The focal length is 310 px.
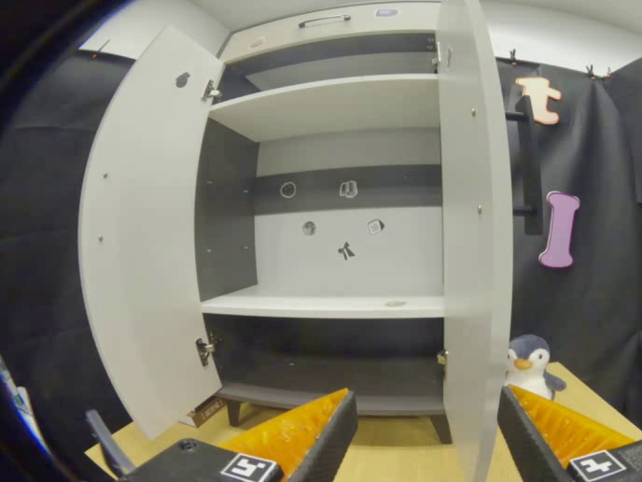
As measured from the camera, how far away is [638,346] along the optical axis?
0.56m

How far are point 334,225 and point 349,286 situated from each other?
0.584ft

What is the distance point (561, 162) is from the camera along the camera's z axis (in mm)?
733

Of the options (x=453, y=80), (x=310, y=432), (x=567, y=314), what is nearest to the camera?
(x=310, y=432)

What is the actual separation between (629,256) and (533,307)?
0.44 meters

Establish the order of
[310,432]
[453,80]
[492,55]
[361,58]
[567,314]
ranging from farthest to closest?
[567,314]
[361,58]
[453,80]
[492,55]
[310,432]

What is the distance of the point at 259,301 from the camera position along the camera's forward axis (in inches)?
24.60

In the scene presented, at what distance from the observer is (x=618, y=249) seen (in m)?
0.64

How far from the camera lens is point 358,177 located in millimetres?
733

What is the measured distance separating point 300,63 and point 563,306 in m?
1.16

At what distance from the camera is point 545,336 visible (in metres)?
0.77

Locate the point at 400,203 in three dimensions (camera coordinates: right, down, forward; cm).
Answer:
(18.8, -10.6, 69.9)

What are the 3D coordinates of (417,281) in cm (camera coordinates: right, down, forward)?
(23.3, 11.2, 69.0)

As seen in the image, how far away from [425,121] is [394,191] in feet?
0.69

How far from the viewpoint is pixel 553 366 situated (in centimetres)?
66.9

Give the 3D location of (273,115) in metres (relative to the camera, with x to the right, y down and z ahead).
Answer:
(-0.128, -0.318, 0.621)

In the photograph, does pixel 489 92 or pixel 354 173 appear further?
pixel 354 173

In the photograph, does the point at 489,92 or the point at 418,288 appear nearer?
the point at 489,92

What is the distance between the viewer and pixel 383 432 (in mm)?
512

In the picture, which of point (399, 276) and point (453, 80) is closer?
point (453, 80)

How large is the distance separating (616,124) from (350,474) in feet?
4.75

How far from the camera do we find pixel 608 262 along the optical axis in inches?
25.91

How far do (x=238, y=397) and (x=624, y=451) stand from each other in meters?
0.65
